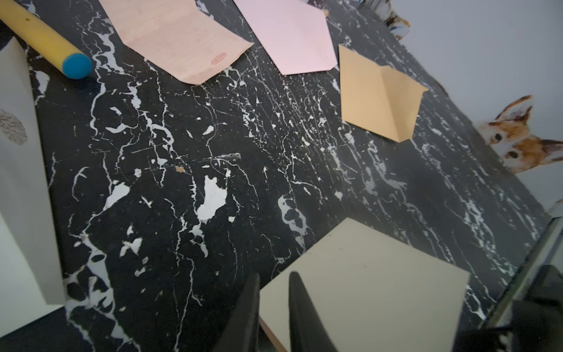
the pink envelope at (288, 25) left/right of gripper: right
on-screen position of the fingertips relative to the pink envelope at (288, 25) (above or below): below
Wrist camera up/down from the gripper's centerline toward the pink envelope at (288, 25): up
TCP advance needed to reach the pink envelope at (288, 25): 39.1 centimetres
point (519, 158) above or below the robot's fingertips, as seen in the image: above
